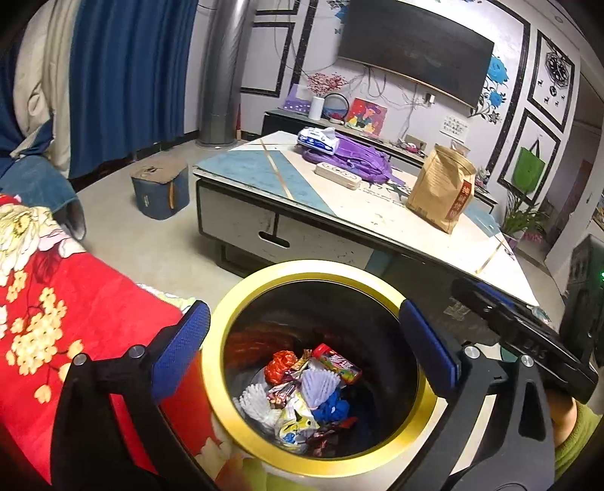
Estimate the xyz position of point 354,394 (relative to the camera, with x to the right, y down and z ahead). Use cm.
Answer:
(9.6, 28.4, 35.4)

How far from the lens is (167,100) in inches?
57.51

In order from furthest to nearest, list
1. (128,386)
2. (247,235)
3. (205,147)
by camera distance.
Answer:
(205,147) > (247,235) > (128,386)

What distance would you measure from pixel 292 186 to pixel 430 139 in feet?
5.412

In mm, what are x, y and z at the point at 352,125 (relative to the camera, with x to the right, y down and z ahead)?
(419, -959, 1743)

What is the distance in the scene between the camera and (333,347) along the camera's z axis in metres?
0.395

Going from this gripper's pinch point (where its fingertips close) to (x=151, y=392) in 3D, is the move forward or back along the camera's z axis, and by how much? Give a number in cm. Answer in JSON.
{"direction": "back", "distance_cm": 8.0}

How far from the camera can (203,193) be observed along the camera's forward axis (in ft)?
2.337

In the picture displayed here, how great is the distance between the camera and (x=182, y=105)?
166.7 cm

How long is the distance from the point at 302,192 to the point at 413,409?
599 mm

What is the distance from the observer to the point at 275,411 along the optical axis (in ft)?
0.975

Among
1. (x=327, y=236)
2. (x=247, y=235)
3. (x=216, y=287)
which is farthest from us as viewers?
(x=216, y=287)

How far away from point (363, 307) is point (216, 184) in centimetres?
56.8

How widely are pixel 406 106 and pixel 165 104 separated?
204.8 centimetres

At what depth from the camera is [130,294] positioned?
0.147 m

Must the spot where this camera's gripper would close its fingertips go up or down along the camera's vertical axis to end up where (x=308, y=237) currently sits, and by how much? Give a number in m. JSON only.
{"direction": "up", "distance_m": 0.045}

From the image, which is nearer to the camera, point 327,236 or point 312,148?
point 327,236

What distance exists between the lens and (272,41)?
1.588 meters

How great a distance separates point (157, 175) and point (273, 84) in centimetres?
154.5

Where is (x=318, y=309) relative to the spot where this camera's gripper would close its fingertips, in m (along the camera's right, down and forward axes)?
(0.026, 0.073, 0.222)

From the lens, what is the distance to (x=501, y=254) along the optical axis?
2.238 ft

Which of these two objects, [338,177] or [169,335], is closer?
[169,335]

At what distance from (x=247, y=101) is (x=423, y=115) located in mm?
1696

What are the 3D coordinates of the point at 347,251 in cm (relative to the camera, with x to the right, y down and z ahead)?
(12.8, 3.0, 65.0)

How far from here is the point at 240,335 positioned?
0.281 m

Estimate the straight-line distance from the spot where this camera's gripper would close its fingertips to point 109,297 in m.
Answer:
0.155

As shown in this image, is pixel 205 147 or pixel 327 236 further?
pixel 205 147
